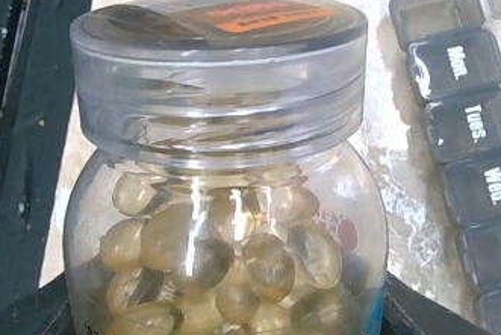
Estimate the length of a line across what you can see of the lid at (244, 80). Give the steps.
True size ≈ 3.5 cm
Opposite edges: (76, 80), (362, 80)
Apparent size = 362 - 76 = 286 px
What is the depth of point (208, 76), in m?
0.064
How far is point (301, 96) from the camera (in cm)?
6.7
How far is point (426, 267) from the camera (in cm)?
27.1
